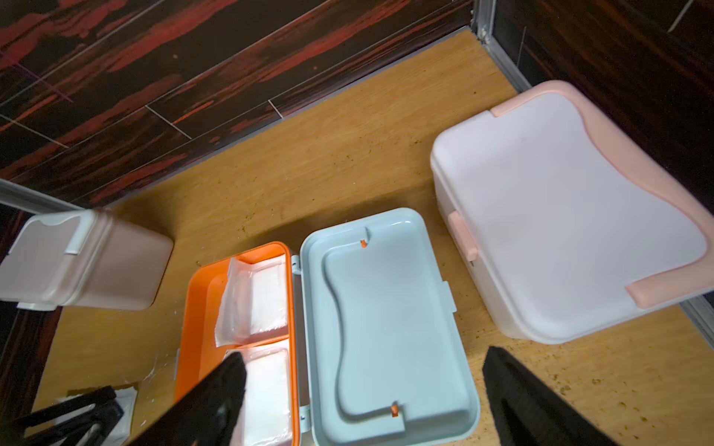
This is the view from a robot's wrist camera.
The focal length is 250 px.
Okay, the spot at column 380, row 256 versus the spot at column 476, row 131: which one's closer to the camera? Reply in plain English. It looks like the spot at column 476, row 131 is nearer.
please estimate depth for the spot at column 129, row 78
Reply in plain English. Somewhere near 49.3 centimetres.
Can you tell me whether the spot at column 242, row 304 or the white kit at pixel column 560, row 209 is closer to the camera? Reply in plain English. Pretty sure it's the white kit at pixel column 560, row 209.
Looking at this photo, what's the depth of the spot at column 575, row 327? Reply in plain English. About 18.5 centimetres from the camera.
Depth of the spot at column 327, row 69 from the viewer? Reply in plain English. Its depth is about 57.1 centimetres.
